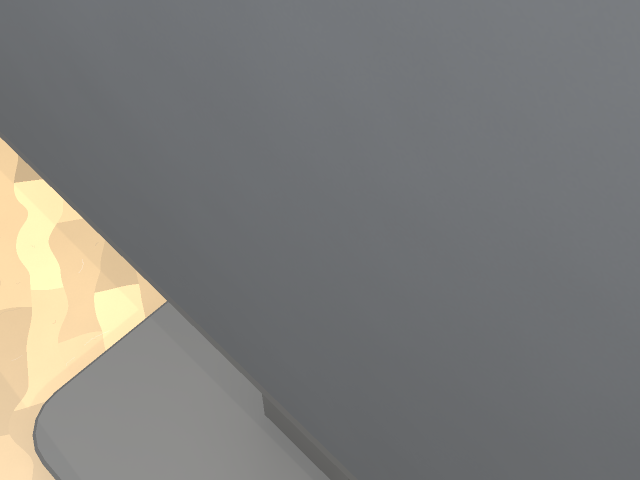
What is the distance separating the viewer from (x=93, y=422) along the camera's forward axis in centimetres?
41.0

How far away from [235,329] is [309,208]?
0.416ft

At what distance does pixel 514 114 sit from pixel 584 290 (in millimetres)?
33

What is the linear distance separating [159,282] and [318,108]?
208mm

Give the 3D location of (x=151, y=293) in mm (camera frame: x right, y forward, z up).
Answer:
(-91, 458, -29)

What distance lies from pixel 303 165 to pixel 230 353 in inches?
6.81

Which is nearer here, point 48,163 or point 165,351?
point 48,163

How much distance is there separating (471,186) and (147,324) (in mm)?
323

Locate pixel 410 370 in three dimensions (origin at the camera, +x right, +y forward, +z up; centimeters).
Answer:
(2.2, 21.0, -3.2)

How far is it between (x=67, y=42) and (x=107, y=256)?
0.238 m

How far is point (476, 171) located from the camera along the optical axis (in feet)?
0.445

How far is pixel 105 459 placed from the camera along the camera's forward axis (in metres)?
0.400

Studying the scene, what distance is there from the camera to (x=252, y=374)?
335mm

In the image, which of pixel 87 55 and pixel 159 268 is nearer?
pixel 87 55

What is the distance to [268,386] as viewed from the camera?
1.075ft

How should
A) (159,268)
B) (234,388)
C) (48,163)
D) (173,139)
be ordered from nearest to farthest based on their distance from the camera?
(173,139)
(159,268)
(48,163)
(234,388)

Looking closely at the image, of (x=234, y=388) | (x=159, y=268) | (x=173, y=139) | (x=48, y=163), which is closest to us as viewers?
(x=173, y=139)

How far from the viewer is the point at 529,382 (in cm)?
16.7

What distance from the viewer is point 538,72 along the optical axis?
0.111 m

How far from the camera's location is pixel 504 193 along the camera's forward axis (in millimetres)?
134

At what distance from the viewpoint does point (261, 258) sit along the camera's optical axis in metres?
0.239

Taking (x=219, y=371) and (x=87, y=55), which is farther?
(x=219, y=371)

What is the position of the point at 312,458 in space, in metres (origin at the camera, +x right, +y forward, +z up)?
(-0.004, 0.396, -0.102)
